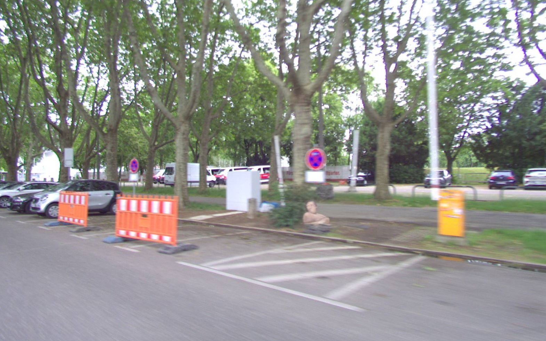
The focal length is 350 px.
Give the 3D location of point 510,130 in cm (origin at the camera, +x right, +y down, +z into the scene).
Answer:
(1933, -319, 2894)

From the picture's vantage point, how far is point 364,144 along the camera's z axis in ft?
120

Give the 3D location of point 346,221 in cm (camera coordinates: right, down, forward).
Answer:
(257, 174, 1225)

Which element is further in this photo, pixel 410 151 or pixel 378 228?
pixel 410 151

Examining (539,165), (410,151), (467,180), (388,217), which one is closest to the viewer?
(388,217)

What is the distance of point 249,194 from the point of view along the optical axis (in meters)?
15.2

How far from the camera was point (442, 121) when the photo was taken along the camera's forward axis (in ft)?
115

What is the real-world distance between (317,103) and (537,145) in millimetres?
22365

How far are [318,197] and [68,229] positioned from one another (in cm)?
759

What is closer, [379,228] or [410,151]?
[379,228]

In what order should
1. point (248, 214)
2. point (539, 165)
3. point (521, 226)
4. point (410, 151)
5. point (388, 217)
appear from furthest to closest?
point (410, 151) → point (539, 165) → point (248, 214) → point (388, 217) → point (521, 226)

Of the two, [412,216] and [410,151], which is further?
[410,151]

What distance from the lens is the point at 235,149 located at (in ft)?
193

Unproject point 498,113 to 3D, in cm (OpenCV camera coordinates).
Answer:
(1997, -487, 3142)

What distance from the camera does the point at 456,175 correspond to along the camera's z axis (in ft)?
115

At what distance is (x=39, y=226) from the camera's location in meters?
10.9

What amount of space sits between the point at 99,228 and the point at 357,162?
8.41 meters

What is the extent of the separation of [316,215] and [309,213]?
15.5 inches

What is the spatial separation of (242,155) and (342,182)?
163 feet

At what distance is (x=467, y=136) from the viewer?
3628 centimetres

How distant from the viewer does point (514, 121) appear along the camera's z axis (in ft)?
93.5

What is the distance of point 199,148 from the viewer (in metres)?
26.0

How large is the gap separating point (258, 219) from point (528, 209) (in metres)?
9.95
